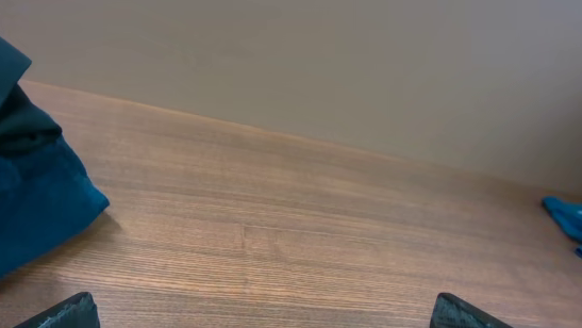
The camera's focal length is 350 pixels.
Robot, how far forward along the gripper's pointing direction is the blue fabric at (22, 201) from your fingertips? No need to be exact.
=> Around 15cm
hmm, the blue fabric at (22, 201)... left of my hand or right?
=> Left
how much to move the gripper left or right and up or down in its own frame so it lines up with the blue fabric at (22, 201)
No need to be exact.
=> Left: 18cm; down: 5cm
